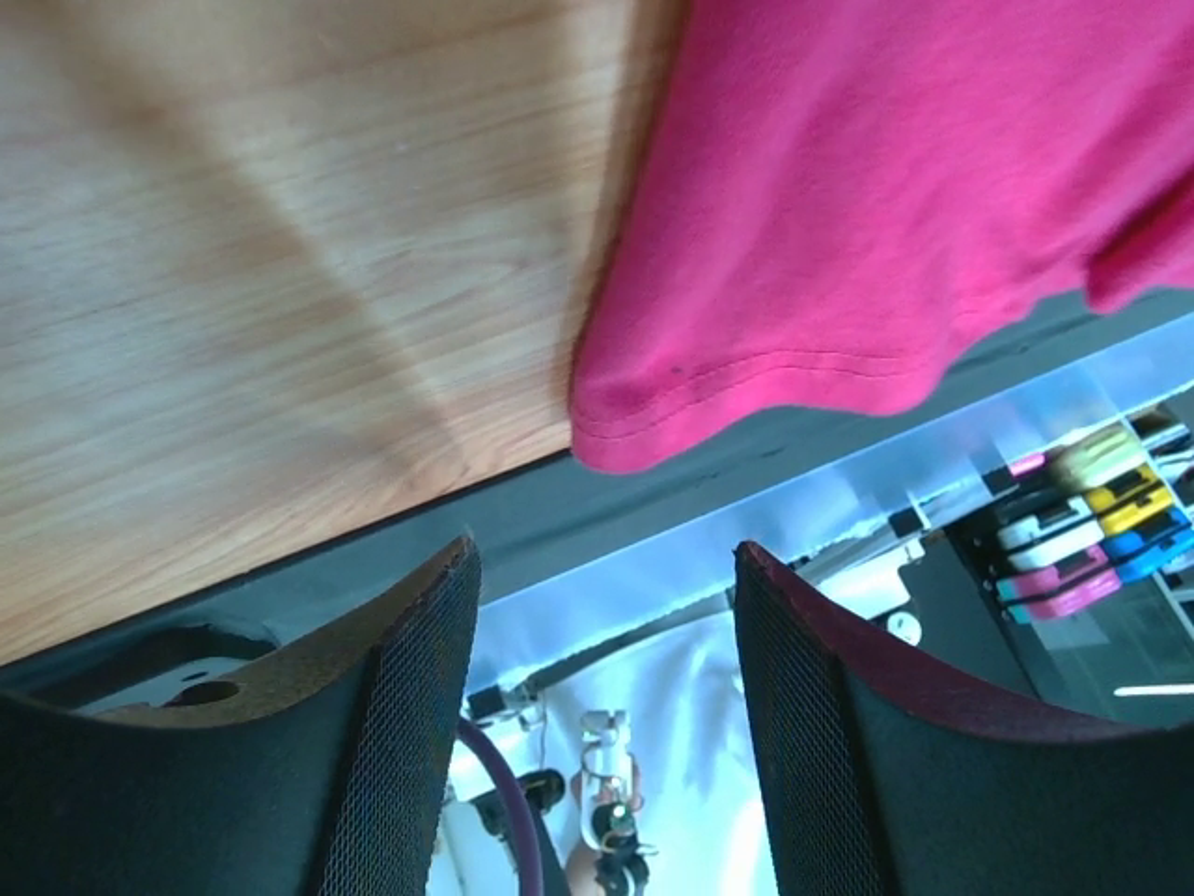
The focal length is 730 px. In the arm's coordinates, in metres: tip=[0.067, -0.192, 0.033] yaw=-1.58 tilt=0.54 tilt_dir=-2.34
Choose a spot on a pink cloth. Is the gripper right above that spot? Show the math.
Pink cloth: pixel (877, 176)
Going straight down, the gripper lands at: (558, 447)
Offset right in the picture ≈ 0.051 m
Offset up in the picture ≈ 0.064 m
Picture right, in the arm's axes = (cos(yaw), sin(yaw)) = (cos(-1.58), sin(-1.58)) = (-0.009, -1.000)
Picture up, in the arm's axes = (-sin(yaw), cos(yaw)) = (1.000, -0.009)
Move = offset right × picture right + offset up × picture up = 0.051 × (-0.009, -1.000) + 0.064 × (1.000, -0.009) = (0.064, -0.052) m
Goal = tip + move = (0.067, -0.192) + (0.064, -0.052) = (0.131, -0.244) m
Distance to move = √(0.064² + (-0.052)²) = 0.082 m
Lined up (within 0.02 m)? 0.082 ≥ 0.02, so no
